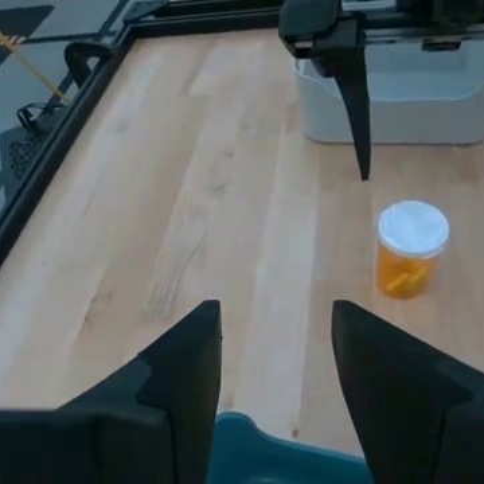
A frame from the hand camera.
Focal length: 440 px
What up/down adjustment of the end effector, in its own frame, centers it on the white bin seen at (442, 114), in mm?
Up by 33 mm
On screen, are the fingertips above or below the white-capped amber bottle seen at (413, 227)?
Below
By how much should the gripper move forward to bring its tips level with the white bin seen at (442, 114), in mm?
312 mm
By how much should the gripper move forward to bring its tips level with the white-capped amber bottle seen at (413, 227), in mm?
180 mm
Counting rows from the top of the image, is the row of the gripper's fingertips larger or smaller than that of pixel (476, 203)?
Larger
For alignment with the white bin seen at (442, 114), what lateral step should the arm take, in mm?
Right by 173 mm
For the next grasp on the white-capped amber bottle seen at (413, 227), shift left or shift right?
Right
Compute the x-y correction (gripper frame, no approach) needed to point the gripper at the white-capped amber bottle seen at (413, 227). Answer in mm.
Right by 105 mm, then down by 32 mm
